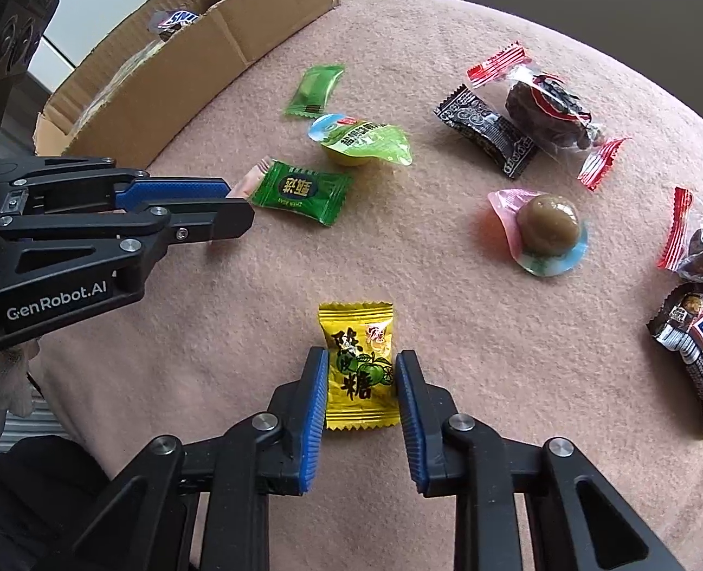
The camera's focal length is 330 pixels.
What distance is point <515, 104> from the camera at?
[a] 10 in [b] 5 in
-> b
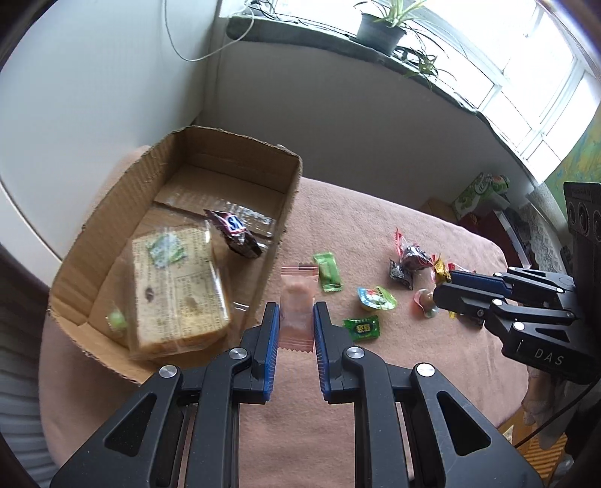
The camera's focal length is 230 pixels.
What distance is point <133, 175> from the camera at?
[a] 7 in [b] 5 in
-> a
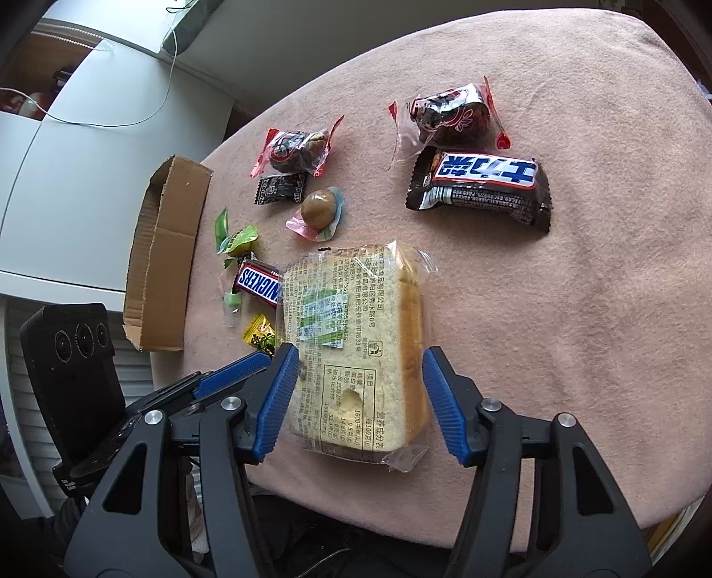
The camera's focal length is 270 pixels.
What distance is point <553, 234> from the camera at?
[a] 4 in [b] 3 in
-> a
